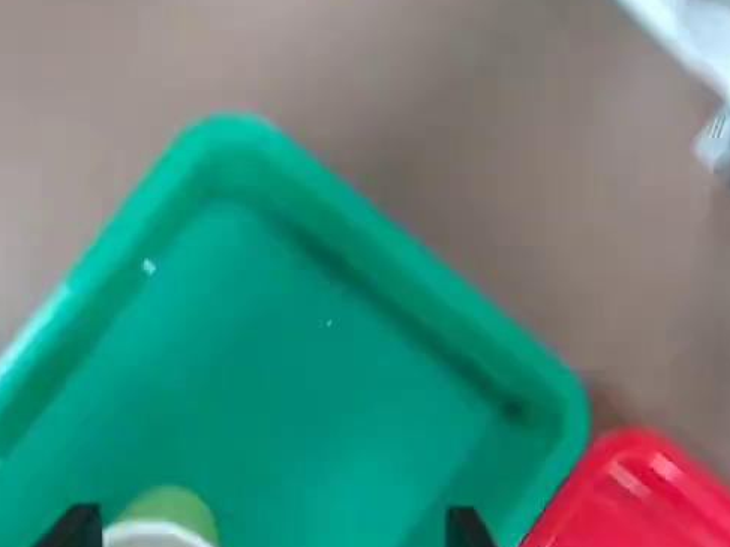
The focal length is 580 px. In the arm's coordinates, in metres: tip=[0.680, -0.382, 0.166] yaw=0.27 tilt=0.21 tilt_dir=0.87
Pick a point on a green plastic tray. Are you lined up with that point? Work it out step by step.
Green plastic tray: at (254, 346)
Going straight down, the gripper lands at: (246, 417)
Gap right in the picture ≈ 0.004 m
Gap up in the picture ≈ 0.038 m
Picture right, in the arm's axes = (cos(yaw), sin(yaw)) = (cos(0.27), sin(0.27)) = (0.964, 0.267)
Picture up, in the arm's axes = (-sin(yaw), cos(yaw)) = (-0.267, 0.964)
Move = gap right × picture right + gap up × picture up = 0.004 × (0.964, 0.267) + 0.038 × (-0.267, 0.964) = (-0.006, 0.038) m
Goal = tip + move = (0.680, -0.382) + (-0.006, 0.038) = (0.674, -0.344) m
Distance to move = √((-0.006)² + 0.038²) = 0.038 m
Lined up (within 0.02 m)? 0.038 ≥ 0.02, so no
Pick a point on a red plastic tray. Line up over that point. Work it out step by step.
Red plastic tray: at (640, 531)
Going straight down, the gripper lands at: (246, 417)
Gap right in the picture ≈ 0.232 m
Gap up in the picture ≈ -0.073 m
Picture right, in the arm's axes = (cos(yaw), sin(yaw)) = (cos(0.27), sin(0.27)) = (0.964, 0.267)
Picture up, in the arm's axes = (-sin(yaw), cos(yaw)) = (-0.267, 0.964)
Move = gap right × picture right + gap up × picture up = 0.232 × (0.964, 0.267) + (-0.073) × (-0.267, 0.964) = (0.243, -0.008) m
Goal = tip + move = (0.680, -0.382) + (0.243, -0.008) = (0.923, -0.390) m
Distance to move = √(0.243² + (-0.008)²) = 0.243 m
Lined up already (within 0.02 m)? 0.243 ≥ 0.02, so no
